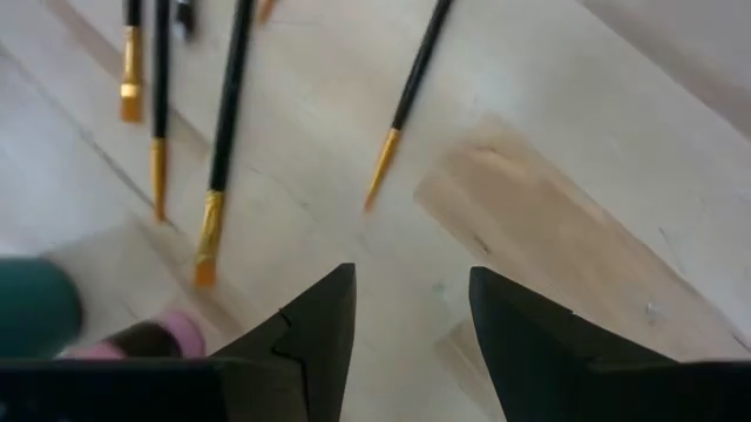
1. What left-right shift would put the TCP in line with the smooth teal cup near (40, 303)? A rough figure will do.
17 centimeters left
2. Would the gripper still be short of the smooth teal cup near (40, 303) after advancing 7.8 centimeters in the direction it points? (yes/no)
No
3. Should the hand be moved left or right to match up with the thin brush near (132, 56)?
Left
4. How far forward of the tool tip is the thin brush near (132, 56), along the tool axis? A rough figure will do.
9 centimeters
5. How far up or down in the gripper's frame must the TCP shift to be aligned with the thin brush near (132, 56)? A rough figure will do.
6 centimeters up
